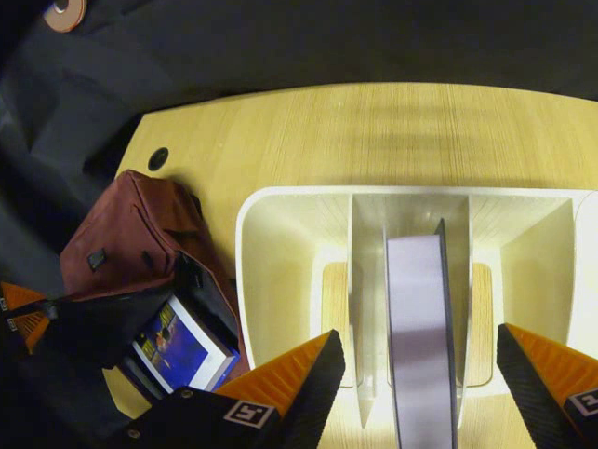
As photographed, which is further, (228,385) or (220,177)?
(220,177)

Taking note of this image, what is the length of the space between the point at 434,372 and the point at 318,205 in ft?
0.49

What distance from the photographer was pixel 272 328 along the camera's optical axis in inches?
10.47

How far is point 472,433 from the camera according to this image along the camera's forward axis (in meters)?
0.24

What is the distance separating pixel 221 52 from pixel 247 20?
0.299 ft

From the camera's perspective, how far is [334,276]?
354mm

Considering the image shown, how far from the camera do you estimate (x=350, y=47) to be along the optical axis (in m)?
0.32

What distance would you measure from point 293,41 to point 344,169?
0.699 ft

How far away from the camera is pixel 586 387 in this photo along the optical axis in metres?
0.05

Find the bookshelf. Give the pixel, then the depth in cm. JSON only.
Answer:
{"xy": [274, 243], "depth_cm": 27.1}

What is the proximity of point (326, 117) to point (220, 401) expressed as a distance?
1.438ft

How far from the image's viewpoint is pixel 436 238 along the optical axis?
122 mm

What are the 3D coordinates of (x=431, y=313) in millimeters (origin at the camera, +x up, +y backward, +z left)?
(-44, -111, -53)

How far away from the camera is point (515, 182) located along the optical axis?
1.019ft

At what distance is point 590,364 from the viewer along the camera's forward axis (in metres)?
0.06

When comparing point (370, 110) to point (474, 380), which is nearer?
point (474, 380)

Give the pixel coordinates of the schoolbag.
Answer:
[126,243]

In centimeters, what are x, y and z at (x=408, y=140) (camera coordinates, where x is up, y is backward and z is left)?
(13.5, -38.0, -14.7)

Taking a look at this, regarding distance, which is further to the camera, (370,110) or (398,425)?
(370,110)
